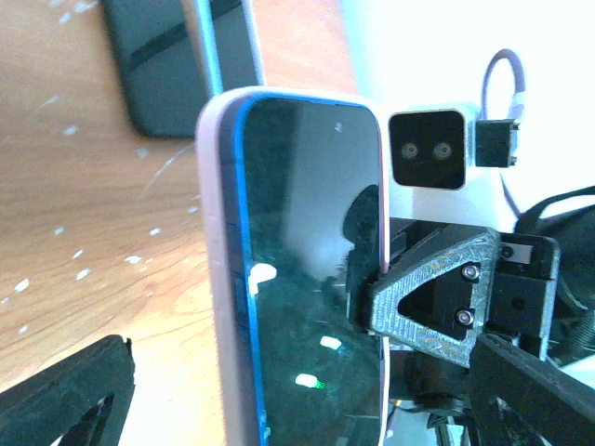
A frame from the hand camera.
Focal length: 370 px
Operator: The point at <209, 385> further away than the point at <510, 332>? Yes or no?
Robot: Yes.
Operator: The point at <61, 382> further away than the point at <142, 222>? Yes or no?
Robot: No.
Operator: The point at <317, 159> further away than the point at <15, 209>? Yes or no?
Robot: No.
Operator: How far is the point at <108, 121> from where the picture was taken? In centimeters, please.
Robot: 23.2 cm.
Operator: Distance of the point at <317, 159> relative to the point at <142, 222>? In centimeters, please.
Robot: 17.1 cm.
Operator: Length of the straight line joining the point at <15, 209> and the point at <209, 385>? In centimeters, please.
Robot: 17.5 cm.
